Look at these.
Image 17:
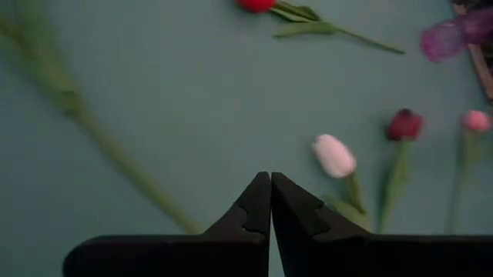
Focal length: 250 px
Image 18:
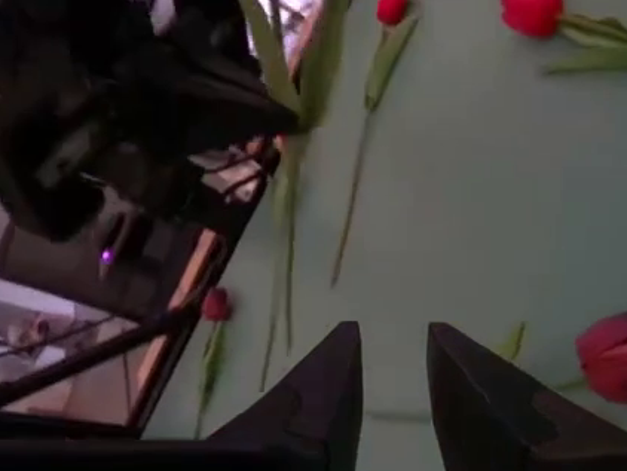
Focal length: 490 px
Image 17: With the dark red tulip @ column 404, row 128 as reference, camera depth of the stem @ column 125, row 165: closer.
